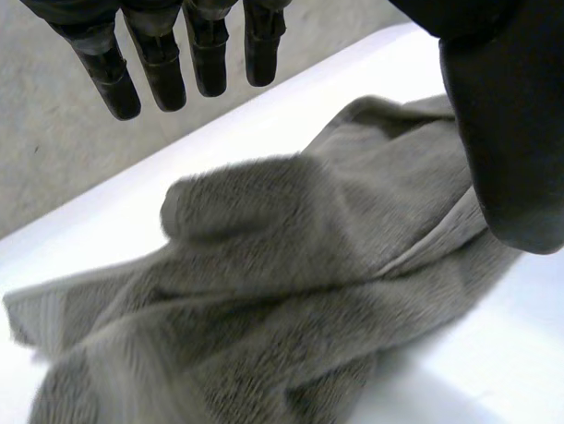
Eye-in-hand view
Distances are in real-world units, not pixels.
distance from point (x=237, y=51) to point (x=89, y=263) is roughly 54.3 cm
Seen from the camera, point (x=20, y=260) lies at a depth of 47.9 cm.
The camera is separated from point (x=232, y=18) by 72.7 cm.
In the depth comparison of point (x=42, y=141) and point (x=237, y=51), the closer one is point (x=42, y=141).
The straight-line distance between point (x=20, y=260) and point (x=232, y=18) is 57.6 cm.
In camera coordinates, point (x=182, y=64) has a depth of 69.1 cm.
The range from the camera to point (x=22, y=6) is 53.7 cm.
The z-distance from the camera to point (x=89, y=263) is 39.1 cm.
